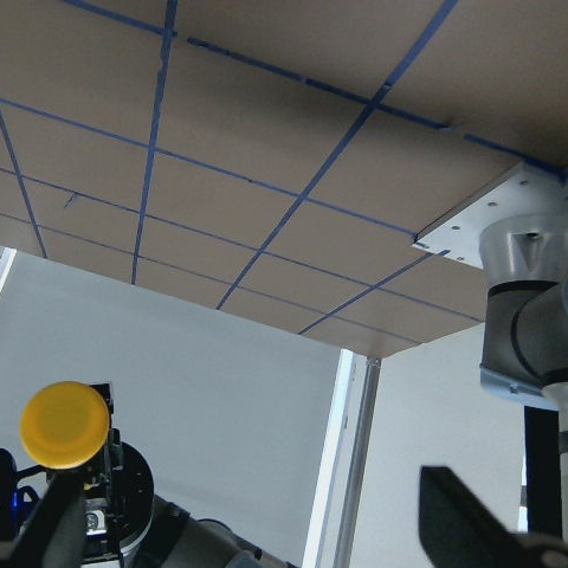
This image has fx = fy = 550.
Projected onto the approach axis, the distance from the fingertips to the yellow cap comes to 11 cm.
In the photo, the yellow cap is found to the left of the gripper.
